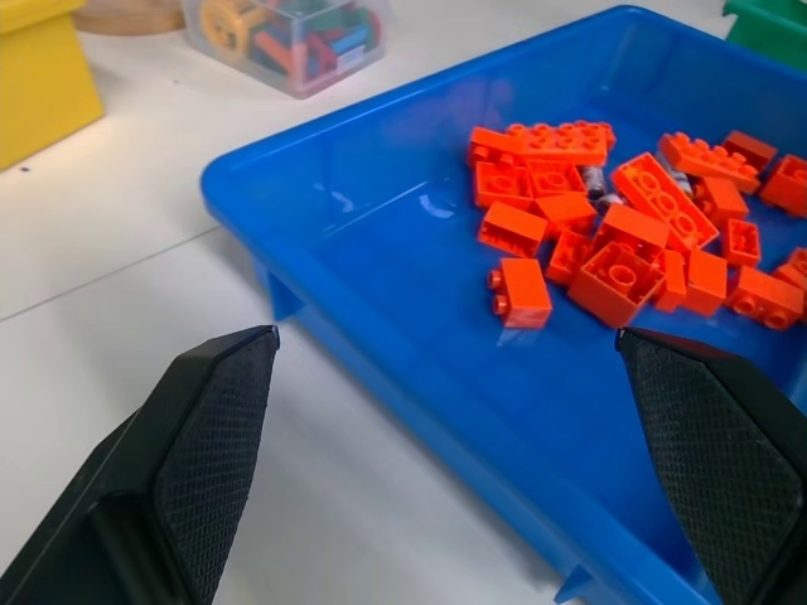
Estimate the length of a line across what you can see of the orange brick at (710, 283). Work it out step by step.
Actual size ≈ 1.9 cm
Opposite edges: (687, 281), (725, 285)
Size in the image = sqrt((725 - 687)^2 + (285 - 281)^2) = 38 px
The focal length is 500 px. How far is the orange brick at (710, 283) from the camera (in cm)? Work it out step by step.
Depth = focal length * actual size / size in the image = 500 * 1.9 / 38 = 25.0 cm
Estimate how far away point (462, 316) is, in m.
0.228
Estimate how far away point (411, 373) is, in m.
0.140
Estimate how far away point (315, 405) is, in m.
0.196
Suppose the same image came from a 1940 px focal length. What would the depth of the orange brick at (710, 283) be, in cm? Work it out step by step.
Depth = focal length * actual size / size in the image = 1940 * 1.9 / 38 = 97.0 cm
